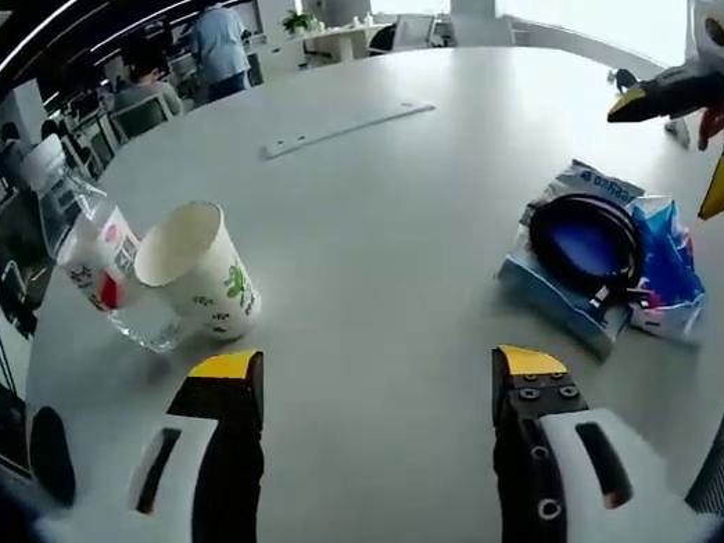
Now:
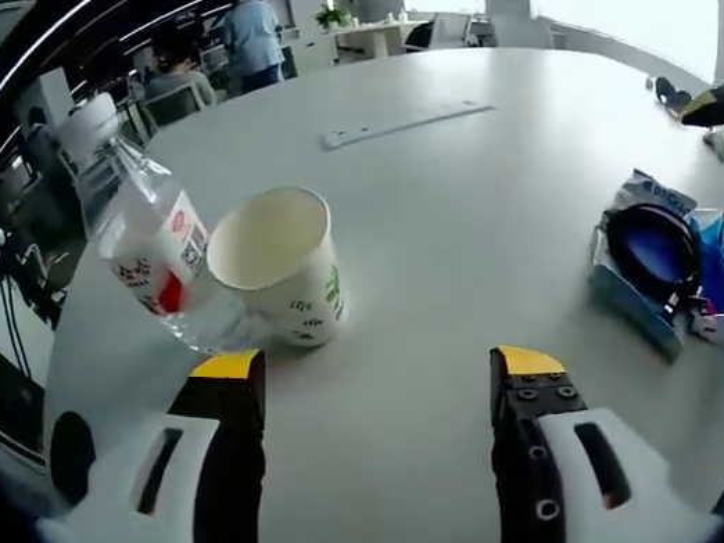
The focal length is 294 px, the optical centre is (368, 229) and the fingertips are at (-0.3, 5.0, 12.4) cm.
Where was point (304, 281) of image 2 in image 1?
[201, 279]
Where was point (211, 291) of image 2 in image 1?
[141, 290]
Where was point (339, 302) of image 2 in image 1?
[245, 299]
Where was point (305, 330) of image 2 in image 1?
[216, 323]
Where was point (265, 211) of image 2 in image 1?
[178, 222]
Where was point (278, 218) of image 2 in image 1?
[186, 227]
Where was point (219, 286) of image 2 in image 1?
[141, 284]
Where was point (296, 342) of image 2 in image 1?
[215, 336]
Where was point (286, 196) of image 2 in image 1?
[194, 208]
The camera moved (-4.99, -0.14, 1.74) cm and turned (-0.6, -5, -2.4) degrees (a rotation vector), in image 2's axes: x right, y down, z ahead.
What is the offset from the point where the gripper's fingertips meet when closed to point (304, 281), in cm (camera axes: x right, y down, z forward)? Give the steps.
Match in image 1: (201, 279)
Lens distortion: too large to triangulate
Estimated depth ≈ 13.1 cm
Right of the camera = (x − centre x) × depth / focal length = (304 − 368) × 13.1 / 294 = -2.9 cm
Down from the camera = (y − centre y) × depth / focal length = (281 − 229) × 13.1 / 294 = 2.3 cm
From the fingertips = (right, down, depth) − fingertips = (-2.9, 2.3, 13.1) − (-0.3, 5.0, 12.4) = (-2.6, -2.7, 0.7) cm
Would closing now pinch that exact spot? no
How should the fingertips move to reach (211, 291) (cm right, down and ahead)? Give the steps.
Match in image 1: (141, 290)
Lens distortion: too large to triangulate
Estimated depth ≈ 14.1 cm
Right of the camera ≈ -8.5 cm
Down from the camera ≈ 3.4 cm
From the fingertips = (right, down, depth) − fingertips = (-8.5, 3.4, 14.1) − (-0.3, 5.0, 12.4) = (-8.2, -1.6, 1.7) cm
Would closing now pinch that exact spot? no
